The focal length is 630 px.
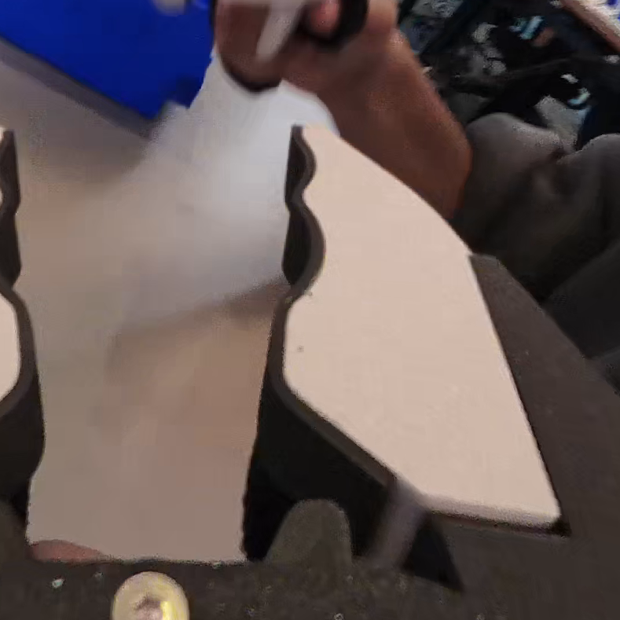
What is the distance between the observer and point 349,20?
268 millimetres

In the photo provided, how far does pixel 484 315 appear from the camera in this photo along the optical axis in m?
0.090

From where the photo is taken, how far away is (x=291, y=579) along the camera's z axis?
58 mm

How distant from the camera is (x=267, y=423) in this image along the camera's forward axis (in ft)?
0.265

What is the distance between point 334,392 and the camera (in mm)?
77

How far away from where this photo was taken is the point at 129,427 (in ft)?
0.937

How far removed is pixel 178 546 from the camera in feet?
0.888

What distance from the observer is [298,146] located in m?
0.116
